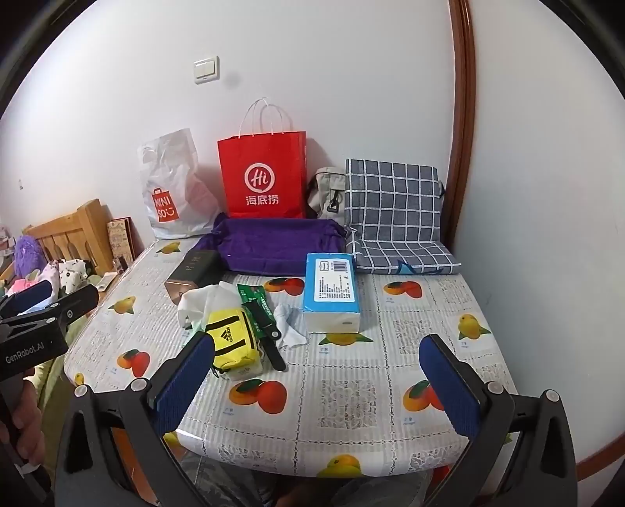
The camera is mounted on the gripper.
the purple fabric bin compared to the blue tissue pack, nearer ... the blue tissue pack
the blue tissue pack span across ... 8.7 centimetres
larger camera distance the green packet or the yellow pouch ... the green packet
measured distance the yellow pouch at 229,328 to the green packet at 248,293 ... 11.0 centimetres
